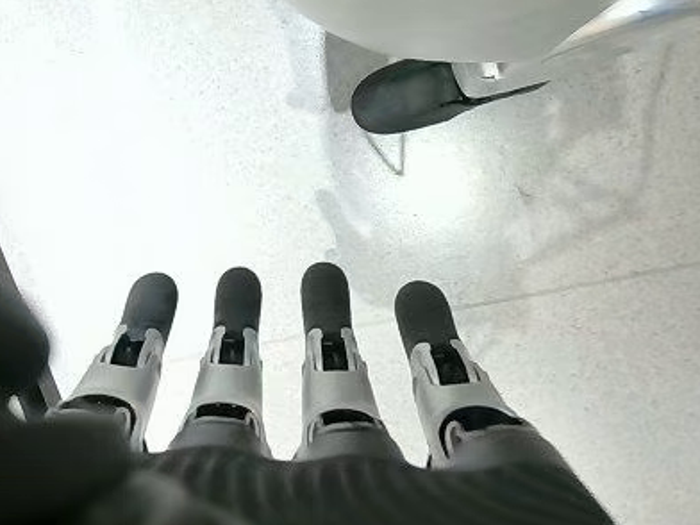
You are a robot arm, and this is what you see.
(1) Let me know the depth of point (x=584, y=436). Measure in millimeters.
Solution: 559mm
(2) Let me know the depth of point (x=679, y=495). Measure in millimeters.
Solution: 566mm
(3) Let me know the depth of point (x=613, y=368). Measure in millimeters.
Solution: 551mm
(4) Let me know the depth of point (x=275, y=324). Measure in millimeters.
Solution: 571mm
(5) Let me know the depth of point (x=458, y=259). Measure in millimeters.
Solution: 548mm
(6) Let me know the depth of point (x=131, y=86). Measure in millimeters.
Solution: 544mm
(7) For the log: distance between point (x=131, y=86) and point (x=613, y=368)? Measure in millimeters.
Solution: 550mm
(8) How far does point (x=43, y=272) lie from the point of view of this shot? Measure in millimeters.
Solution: 562mm
